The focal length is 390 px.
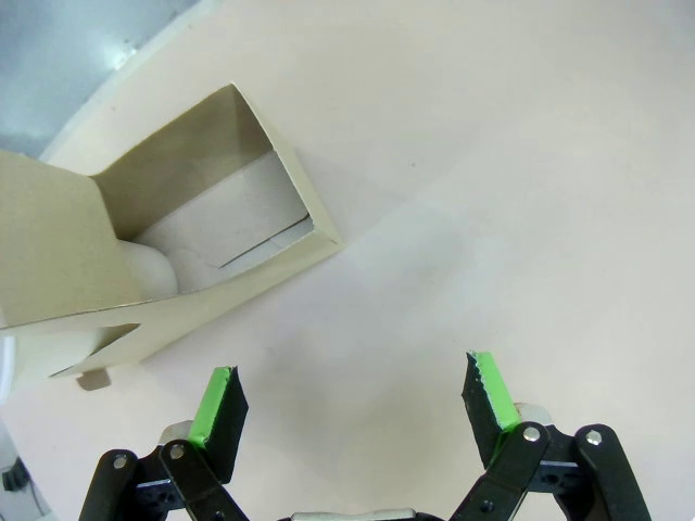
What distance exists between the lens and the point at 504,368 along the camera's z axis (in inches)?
8.90

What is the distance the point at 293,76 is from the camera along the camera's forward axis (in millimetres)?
260

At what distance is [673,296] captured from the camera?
0.689 ft

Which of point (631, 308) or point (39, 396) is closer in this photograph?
point (631, 308)

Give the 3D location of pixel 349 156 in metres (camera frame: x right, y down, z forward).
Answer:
(0.001, -0.071, 0.250)

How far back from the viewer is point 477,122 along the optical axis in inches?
9.43

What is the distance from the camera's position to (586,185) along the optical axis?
0.741 feet

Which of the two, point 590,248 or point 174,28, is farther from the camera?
point 174,28

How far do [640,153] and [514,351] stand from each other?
17.2cm

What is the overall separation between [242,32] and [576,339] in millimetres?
333

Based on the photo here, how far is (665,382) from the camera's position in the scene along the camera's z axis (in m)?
0.206

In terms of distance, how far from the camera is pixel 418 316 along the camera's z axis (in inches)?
9.30

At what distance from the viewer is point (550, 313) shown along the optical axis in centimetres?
22.4

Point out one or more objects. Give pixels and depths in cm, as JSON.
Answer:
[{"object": "carrier", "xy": [174, 244], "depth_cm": 26.2}]

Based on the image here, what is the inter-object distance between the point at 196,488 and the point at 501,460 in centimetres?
7.1

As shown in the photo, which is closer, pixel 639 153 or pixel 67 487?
pixel 639 153

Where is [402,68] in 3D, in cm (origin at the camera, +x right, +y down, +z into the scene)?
(3.8, -13.7, 24.9)

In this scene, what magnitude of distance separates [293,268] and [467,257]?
0.345 ft
